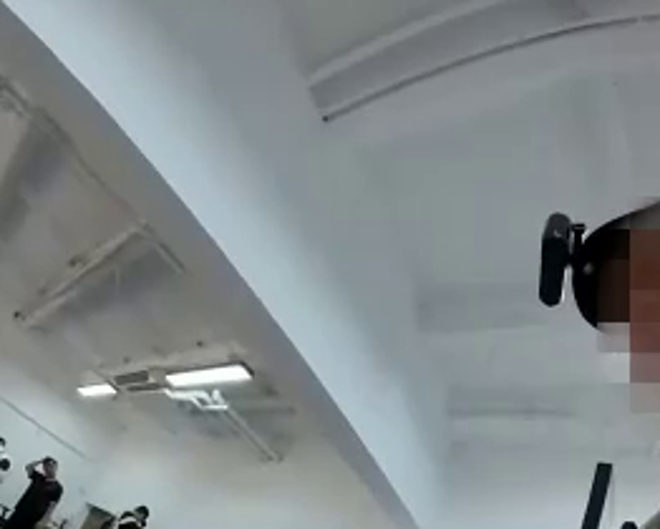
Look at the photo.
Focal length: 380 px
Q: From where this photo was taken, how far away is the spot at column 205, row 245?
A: 1.303 m
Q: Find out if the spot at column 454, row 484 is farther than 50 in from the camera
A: Yes
